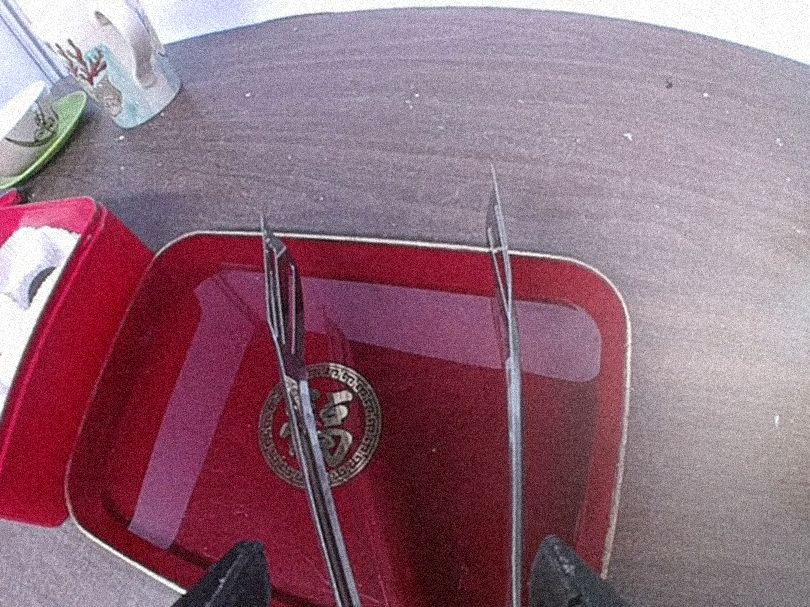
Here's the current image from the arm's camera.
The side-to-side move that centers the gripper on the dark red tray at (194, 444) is 0.093 metres to the left.
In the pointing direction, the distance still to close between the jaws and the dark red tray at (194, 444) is 0.092 metres.
